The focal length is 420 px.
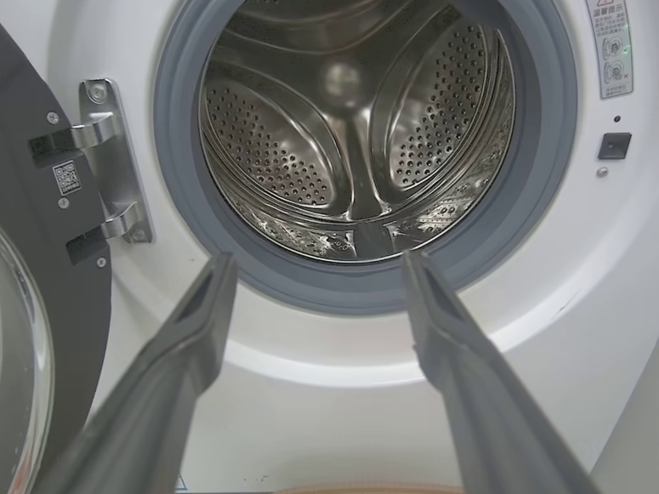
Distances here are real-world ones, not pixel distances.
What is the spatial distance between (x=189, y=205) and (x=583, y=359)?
42.6 cm

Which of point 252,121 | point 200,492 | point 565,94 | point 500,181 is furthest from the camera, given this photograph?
point 252,121

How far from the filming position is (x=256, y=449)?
0.511 meters

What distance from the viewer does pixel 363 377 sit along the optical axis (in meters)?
0.458

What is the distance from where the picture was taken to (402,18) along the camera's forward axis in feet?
2.100

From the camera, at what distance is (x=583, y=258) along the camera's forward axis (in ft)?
1.289

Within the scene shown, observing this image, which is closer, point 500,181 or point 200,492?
point 500,181

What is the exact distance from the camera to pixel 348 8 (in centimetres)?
62.7

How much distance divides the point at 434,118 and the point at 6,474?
2.336ft

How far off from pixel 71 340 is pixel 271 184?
0.514 metres

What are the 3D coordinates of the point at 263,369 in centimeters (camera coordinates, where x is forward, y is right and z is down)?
(44.5, -7.1, 13.0)

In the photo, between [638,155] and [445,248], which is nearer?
[638,155]

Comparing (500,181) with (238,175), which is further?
(238,175)

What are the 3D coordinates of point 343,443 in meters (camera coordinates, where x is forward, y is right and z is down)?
(0.505, 0.015, 0.237)

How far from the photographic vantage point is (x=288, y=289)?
1.365ft

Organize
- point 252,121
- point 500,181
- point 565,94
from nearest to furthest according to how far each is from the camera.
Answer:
1. point 565,94
2. point 500,181
3. point 252,121

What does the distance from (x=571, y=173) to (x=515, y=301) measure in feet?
0.451

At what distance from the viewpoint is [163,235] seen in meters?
0.385

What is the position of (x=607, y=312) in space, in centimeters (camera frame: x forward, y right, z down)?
(40.6, 27.1, 6.4)

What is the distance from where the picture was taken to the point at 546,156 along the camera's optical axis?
0.348m

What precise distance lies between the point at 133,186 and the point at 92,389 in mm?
169

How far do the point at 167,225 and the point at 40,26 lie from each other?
6.93 inches

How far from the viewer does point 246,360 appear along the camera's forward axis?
443 mm
